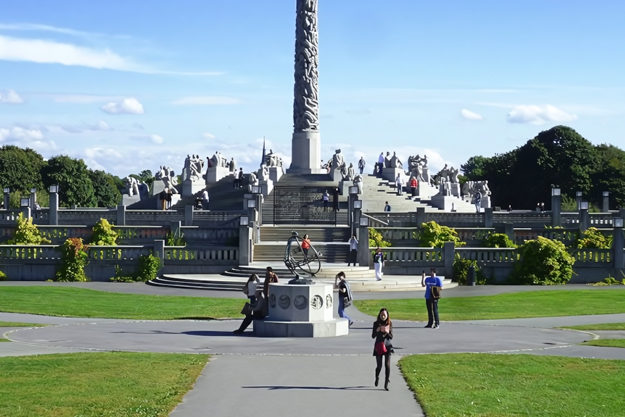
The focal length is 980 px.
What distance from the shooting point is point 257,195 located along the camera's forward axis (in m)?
66.3

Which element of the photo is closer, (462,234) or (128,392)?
(128,392)

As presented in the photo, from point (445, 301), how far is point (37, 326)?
16186 millimetres

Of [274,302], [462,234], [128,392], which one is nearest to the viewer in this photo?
[128,392]

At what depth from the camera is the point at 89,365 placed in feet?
68.0

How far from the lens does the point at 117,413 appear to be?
15831 mm

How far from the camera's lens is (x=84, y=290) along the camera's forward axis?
41.4m

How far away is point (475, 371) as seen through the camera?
20546mm

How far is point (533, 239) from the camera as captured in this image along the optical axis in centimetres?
5121

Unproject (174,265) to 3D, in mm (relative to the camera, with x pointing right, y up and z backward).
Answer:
(-6572, -2703, -46973)

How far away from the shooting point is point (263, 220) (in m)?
66.9

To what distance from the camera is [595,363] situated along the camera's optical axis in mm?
21544

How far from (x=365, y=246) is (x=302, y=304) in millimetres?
22094

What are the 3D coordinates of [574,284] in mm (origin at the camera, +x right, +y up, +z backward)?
(12300, -3563, -46213)

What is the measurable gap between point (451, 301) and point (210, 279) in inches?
453

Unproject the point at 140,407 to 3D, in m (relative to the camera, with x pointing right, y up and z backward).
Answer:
(-2.85, -3.30, -16.33)

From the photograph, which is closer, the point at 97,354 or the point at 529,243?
the point at 97,354

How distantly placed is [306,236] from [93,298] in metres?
10.1

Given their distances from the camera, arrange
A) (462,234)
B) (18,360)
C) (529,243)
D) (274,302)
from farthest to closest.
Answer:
(462,234)
(529,243)
(274,302)
(18,360)

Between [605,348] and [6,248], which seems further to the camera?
[6,248]

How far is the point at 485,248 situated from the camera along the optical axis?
47.1 meters

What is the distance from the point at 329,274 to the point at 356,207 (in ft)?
40.0

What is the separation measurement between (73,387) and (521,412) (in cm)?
806
